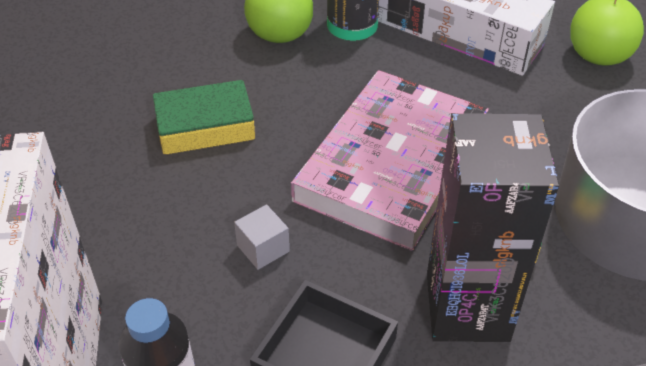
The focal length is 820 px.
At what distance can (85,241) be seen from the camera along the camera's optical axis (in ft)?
2.633

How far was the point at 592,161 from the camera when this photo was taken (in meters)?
0.868

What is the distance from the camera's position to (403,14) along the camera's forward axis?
100.9 cm

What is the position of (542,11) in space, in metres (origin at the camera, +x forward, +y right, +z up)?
(0.946, 0.257, 0.201)

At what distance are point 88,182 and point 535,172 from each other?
0.479 meters

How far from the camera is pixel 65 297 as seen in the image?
2.054 ft

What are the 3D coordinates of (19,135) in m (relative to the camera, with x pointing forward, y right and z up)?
(0.594, -0.216, 0.034)

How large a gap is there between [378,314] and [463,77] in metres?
0.370

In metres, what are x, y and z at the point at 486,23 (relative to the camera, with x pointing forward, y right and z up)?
(0.949, 0.191, 0.187)

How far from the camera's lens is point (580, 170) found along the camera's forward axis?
74.5 cm

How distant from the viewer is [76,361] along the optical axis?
646mm

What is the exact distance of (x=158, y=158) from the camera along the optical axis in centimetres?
87.7

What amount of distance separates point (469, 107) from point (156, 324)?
438mm

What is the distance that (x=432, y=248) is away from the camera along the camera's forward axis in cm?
73.0

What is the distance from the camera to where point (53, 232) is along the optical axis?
1.986ft
